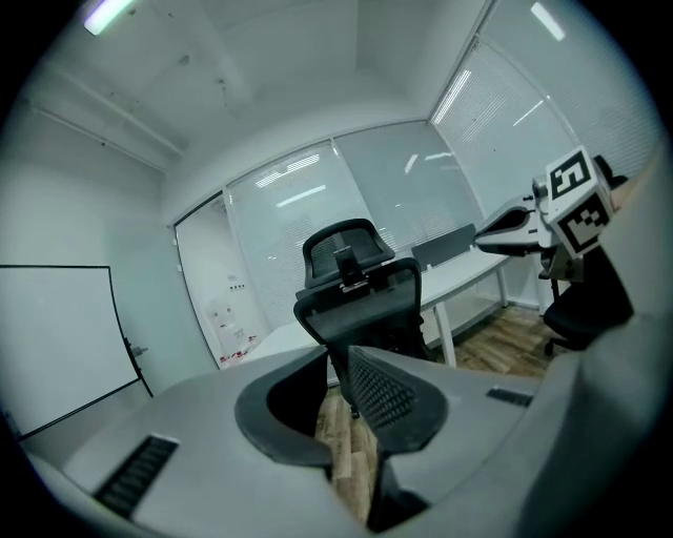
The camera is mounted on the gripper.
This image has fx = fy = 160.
deeper of the surface at (x=201, y=313) and the surface at (x=455, y=240)	The surface at (x=201, y=313).
the surface at (x=446, y=243) range from camera	1.38 meters.
real distance the surface at (x=243, y=229) to the surface at (x=455, y=240)	2.18 meters.
the surface at (x=299, y=246) / the surface at (x=473, y=328) distance	2.06 meters.
Euclidean the surface at (x=201, y=313)–the surface at (x=329, y=207)	2.00 meters.
distance from camera to the surface at (x=329, y=207)	1.46 meters.
